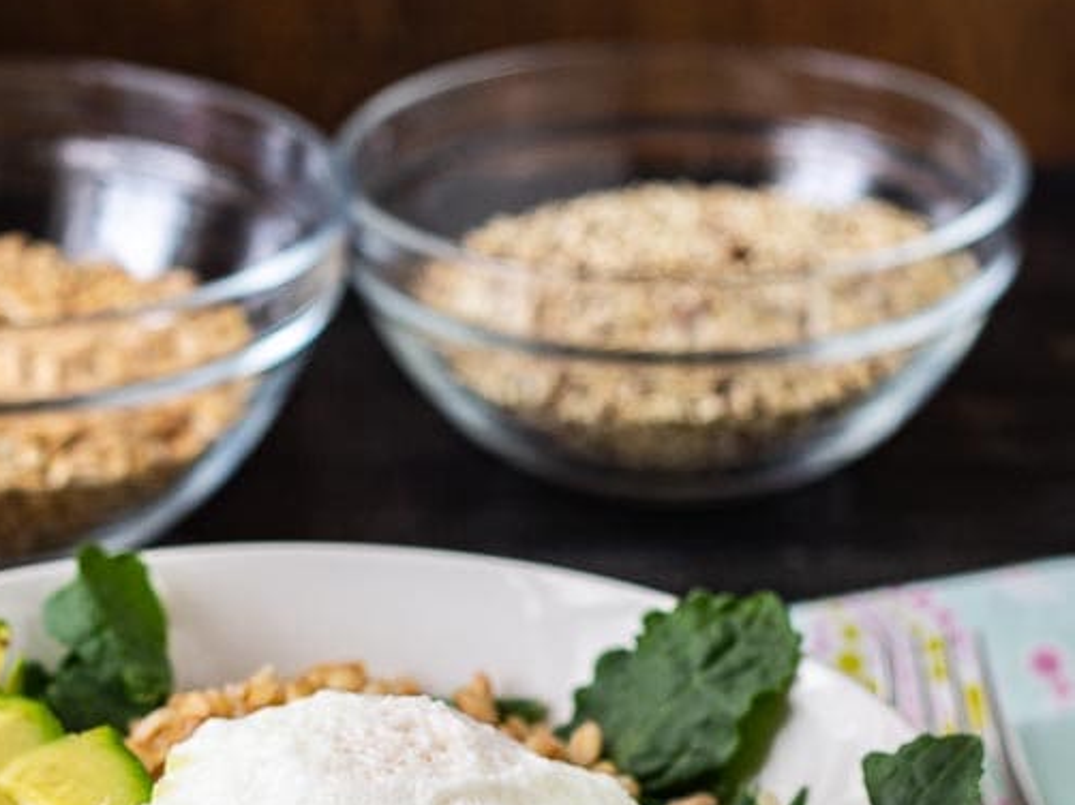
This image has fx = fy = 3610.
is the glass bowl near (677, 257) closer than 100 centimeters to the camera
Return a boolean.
true
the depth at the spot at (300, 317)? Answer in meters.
0.725 meters or so.
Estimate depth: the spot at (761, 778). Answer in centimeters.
I'd estimate 56.6 centimeters.
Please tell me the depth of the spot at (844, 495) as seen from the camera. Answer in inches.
Around 30.4 inches.
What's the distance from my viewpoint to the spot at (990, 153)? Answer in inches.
About 32.0 inches.
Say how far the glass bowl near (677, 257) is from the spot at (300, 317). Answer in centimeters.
I'd say 9.2 centimeters.
